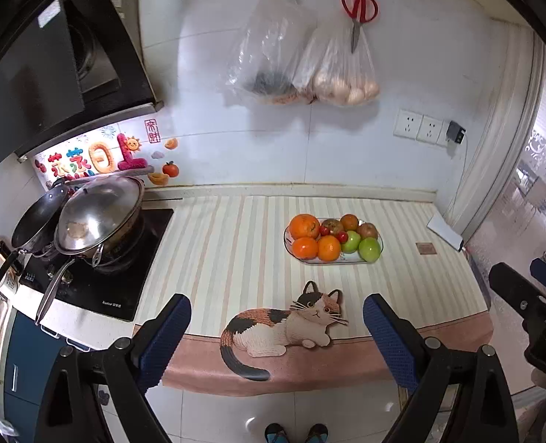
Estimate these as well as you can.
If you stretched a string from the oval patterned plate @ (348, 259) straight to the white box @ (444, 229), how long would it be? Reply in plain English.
Approximately 42.4cm.
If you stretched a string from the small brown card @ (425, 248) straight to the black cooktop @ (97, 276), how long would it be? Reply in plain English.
Approximately 100.0cm.
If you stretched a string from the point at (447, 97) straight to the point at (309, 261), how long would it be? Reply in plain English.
Approximately 65.8cm.
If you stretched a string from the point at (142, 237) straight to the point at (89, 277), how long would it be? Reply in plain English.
Approximately 21.9cm.
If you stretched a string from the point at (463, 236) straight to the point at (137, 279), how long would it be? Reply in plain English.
Approximately 114.9cm.
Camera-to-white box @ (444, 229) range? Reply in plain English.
Approximately 62.7cm.
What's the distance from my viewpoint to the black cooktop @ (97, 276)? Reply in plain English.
Depth: 50.3cm.
